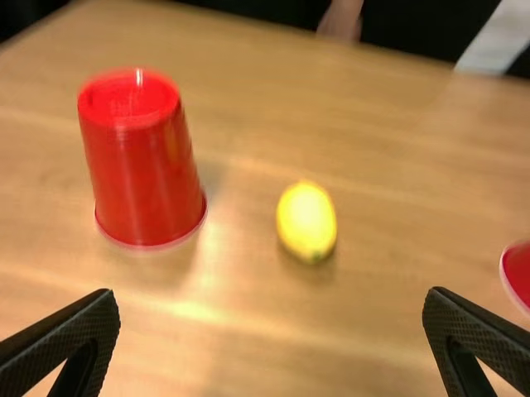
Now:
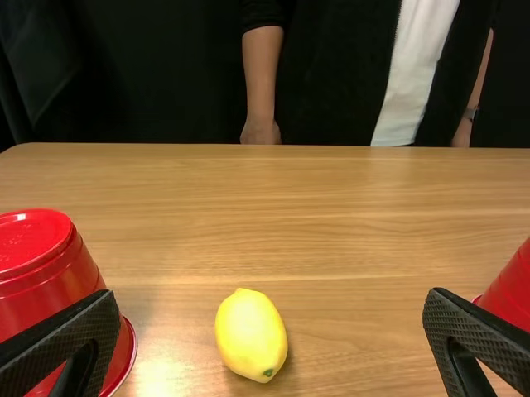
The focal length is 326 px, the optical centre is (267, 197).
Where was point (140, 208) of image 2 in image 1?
[214, 87]
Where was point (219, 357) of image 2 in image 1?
[275, 233]
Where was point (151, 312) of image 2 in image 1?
[221, 185]
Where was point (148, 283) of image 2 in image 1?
[219, 159]
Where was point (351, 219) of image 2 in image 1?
[416, 143]
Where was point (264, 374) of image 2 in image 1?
[312, 256]
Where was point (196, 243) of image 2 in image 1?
[264, 133]
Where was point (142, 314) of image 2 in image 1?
[213, 185]
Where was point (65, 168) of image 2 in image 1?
[144, 30]
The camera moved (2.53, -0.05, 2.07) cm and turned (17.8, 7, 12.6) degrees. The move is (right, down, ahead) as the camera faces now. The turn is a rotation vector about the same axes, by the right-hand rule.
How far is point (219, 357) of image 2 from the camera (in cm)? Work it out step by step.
In image 1: (275, 233)
Lens distortion: small
Corrected for the turn = (275, 233) rotated by (-17.8, -7, -12.6) degrees = (254, 344)
Disparity in x = 254 - 219 = 35 px
Pixels from centre = 254 - 267 = -13 px
Depth = (focal length × move right - pixels from centre × move ahead) / disparity = (326 × 2.53 - (-13) × 2.07) / 35 = (824.78 - (-26.91)) / 35 = 851.69 / 35 = 24.3 cm
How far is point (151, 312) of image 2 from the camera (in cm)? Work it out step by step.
In image 1: (221, 185)
Lens distortion: small
Corrected for the turn = (221, 185) rotated by (-17.8, -7, -12.6) degrees = (187, 305)
Disparity in x = 187 - 151 = 36 px
Pixels from centre = 187 - 267 = -80 px
Depth = (focal length × move right - pixels from centre × move ahead) / disparity = (326 × 2.53 - (-80) × 2.07) / 36 = (824.78 - (-165.6)) / 36 = 990.38 / 36 = 27.5 cm
